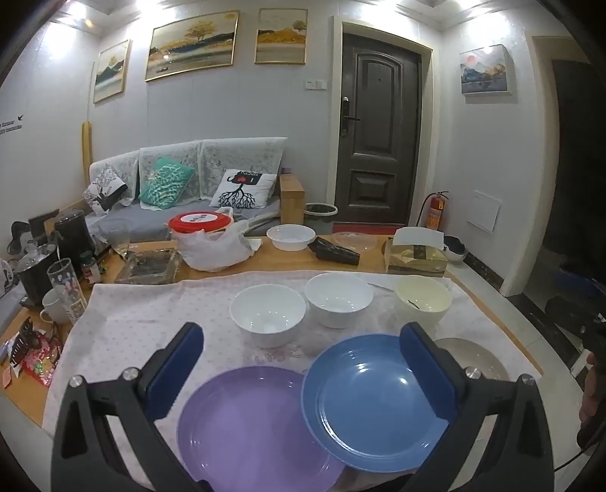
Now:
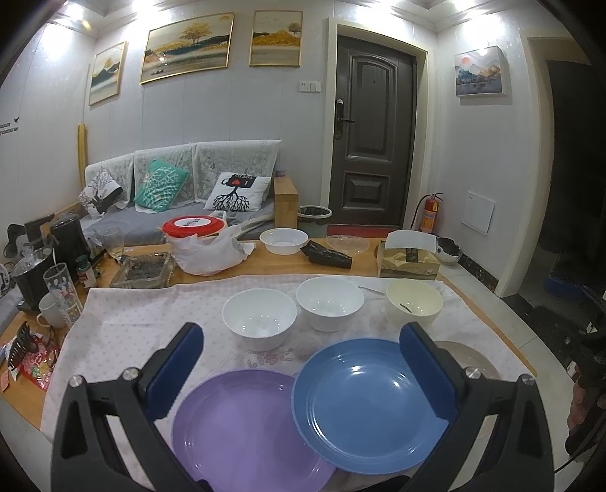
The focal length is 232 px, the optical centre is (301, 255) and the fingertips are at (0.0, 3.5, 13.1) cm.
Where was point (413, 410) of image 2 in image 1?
[420, 408]
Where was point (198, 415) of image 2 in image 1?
[204, 413]
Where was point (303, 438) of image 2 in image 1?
[313, 436]
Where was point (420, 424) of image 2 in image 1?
[429, 422]
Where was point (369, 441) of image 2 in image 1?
[378, 438]
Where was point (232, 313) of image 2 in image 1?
[239, 310]
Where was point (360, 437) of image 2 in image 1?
[369, 434]
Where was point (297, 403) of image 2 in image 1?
[306, 400]
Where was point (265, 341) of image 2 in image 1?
[273, 337]
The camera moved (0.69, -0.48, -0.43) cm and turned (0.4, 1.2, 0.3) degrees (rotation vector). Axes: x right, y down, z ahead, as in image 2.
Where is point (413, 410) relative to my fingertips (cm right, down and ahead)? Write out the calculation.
Same point in image 1: (420, 408)
Lens distortion: too large to triangulate
Depth: about 22.1 cm
Right of the camera: about 14.1 cm
Down from the camera: about 19.5 cm
From the fingertips = (right, down, depth) - fingertips = (14.1, 19.5, 22.1) - (0.0, 3.5, 13.1) = (14.1, 16.0, 9.0) cm
Would closing now pinch that exact spot? no
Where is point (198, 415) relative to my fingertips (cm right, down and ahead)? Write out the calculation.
Same point in image 1: (204, 413)
Lens distortion: too large to triangulate
Depth: about 22.3 cm
Right of the camera: about -13.2 cm
Down from the camera: about 20.4 cm
From the fingertips = (right, down, depth) - fingertips = (-13.2, 20.4, 22.3) - (0.0, 3.5, 13.1) = (-13.2, 16.9, 9.2) cm
Would closing now pinch that exact spot? no
